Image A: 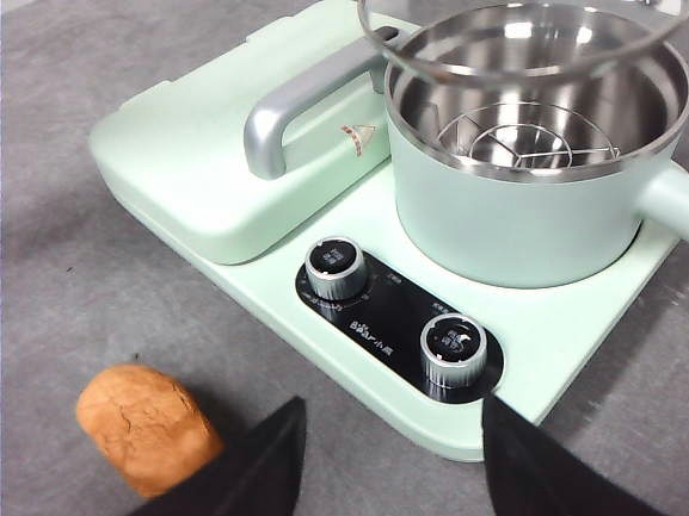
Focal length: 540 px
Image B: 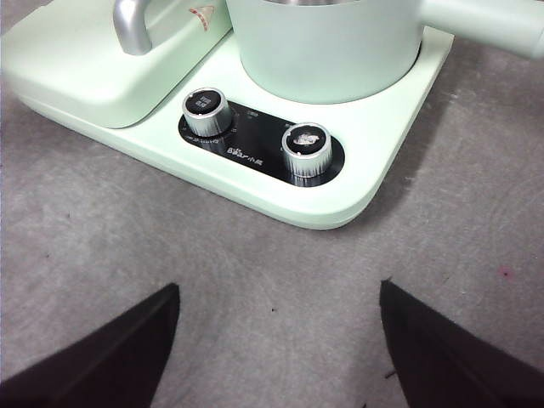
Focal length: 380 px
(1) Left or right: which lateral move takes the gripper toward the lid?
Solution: Left
